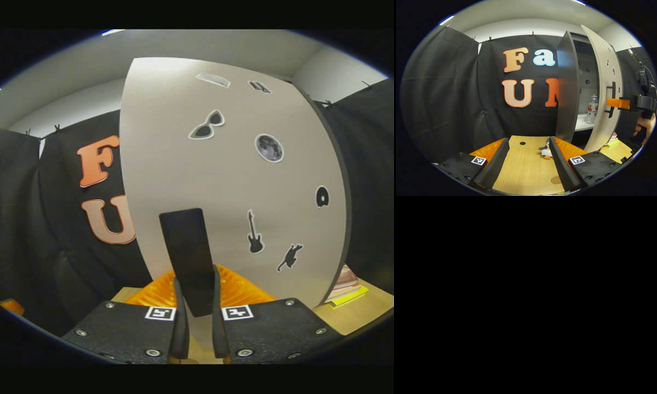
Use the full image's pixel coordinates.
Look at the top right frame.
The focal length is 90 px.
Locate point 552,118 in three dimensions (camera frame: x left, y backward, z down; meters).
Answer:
(-0.281, -0.870, 0.248)

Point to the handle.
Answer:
(614, 90)

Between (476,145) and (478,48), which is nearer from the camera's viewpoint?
(476,145)

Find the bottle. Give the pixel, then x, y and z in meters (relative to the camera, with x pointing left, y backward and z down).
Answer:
(592, 109), at (-0.405, -0.416, 0.076)

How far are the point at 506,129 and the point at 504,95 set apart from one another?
465mm

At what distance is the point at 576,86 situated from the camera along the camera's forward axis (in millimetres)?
378

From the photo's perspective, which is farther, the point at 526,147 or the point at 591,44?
the point at 526,147

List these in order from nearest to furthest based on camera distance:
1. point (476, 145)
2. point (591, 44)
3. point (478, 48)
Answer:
1. point (591, 44)
2. point (476, 145)
3. point (478, 48)

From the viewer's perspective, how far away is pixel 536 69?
86.0cm

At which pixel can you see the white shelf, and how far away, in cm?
[582,124], 44.7 cm

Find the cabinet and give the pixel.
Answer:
[570,89]

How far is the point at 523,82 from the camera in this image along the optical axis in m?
0.875

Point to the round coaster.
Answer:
(555,180)

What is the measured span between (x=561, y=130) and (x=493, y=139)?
2.690ft

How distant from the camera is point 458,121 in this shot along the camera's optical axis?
0.567 metres

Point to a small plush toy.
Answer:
(547, 151)

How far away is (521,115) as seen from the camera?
0.909m

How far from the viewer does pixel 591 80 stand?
0.622m

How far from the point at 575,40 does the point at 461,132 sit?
119.6 cm

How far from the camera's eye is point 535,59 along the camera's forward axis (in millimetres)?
860

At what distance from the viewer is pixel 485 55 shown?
0.850 m

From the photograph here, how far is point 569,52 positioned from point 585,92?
1.444 feet

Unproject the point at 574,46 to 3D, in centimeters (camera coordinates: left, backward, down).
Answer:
(-25.3, -33.4, -31.0)
